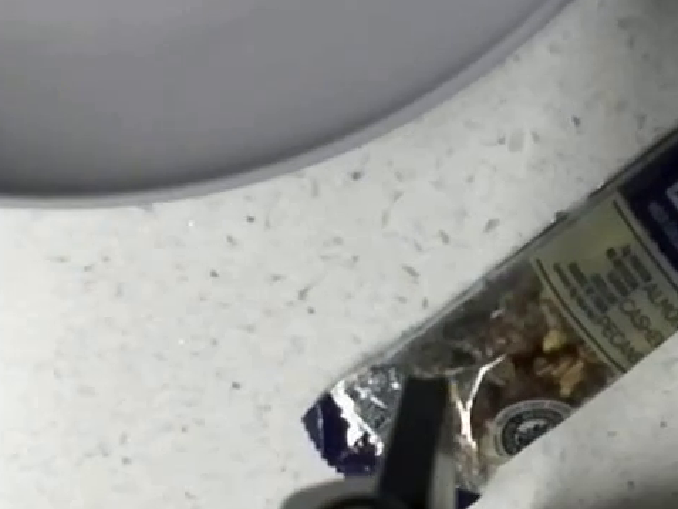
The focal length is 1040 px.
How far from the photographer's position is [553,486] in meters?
0.25

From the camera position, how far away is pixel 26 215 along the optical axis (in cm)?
23.0

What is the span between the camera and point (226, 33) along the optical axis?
0.21 metres

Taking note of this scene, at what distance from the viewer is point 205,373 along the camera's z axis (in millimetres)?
242

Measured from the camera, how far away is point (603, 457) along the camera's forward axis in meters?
0.24

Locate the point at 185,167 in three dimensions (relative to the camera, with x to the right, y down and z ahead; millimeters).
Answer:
(-28, -16, 208)

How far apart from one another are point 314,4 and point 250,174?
0.03 metres

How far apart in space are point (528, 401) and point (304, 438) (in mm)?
57

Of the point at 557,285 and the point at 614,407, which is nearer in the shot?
the point at 557,285

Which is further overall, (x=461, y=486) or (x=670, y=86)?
(x=461, y=486)

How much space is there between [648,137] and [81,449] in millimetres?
147

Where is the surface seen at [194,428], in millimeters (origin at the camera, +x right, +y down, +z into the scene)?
(-32, 40, 248)

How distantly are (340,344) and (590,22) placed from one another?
0.09 m

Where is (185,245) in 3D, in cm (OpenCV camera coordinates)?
(-3.1, -0.2, 23.0)

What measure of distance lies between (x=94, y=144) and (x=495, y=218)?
0.08 m

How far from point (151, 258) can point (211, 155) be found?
0.115 ft

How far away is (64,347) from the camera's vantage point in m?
0.24

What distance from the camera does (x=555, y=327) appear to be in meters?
0.21

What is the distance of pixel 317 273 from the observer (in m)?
0.23

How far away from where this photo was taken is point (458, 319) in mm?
222

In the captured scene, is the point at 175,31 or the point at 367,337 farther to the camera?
the point at 367,337
